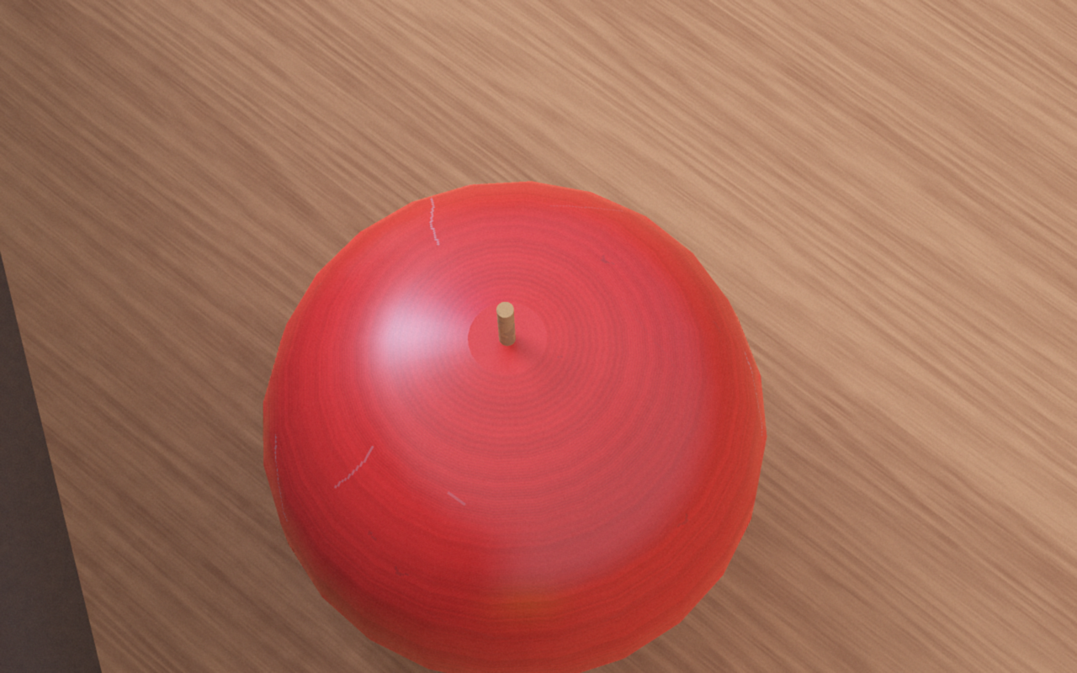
Prompt: Pick the nearer of the point at 407,584 and the point at 238,454. Tell me briefly.
Response: Going with the point at 407,584.

Prompt: How far does the camera sit from the point at 706,518? Tell me briefly.
Response: About 34.0 centimetres from the camera.

Prompt: At what distance from the camera does the point at 734,525 appear? Tell me briefly.
Response: Roughly 34.9 centimetres from the viewpoint.

